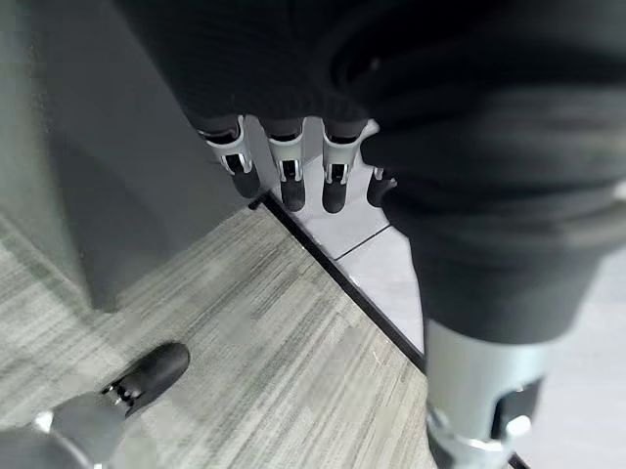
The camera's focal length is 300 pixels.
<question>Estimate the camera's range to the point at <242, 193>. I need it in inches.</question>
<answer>6.8 in</answer>
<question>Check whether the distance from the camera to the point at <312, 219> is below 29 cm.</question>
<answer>Nope</answer>
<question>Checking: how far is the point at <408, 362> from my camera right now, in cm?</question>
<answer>78.5 cm</answer>
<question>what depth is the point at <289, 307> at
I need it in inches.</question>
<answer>27.2 in</answer>
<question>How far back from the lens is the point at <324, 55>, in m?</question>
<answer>0.061 m</answer>
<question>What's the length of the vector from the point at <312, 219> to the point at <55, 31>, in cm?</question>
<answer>60.7 cm</answer>
